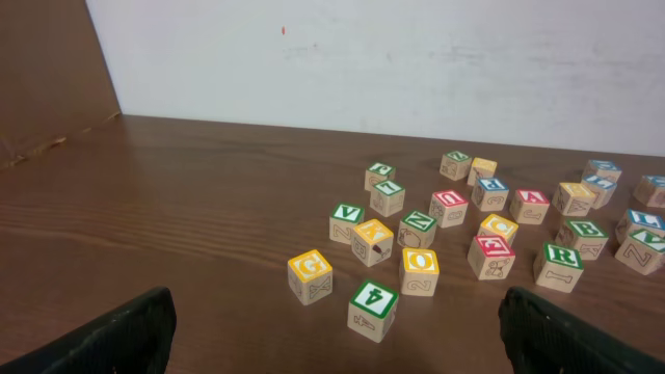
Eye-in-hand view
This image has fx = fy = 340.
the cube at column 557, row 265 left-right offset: 7.8 in to the right
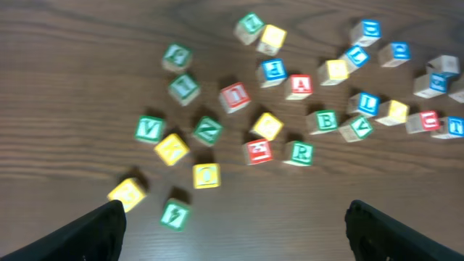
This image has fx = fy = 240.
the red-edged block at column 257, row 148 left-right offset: 1.2 in to the right
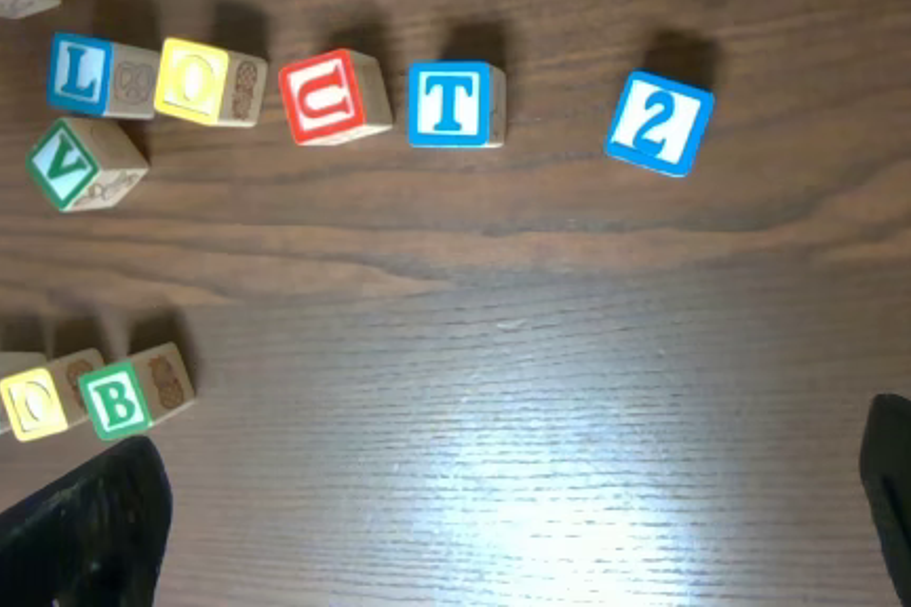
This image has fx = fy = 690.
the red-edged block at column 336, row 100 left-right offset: 2.3 in to the left
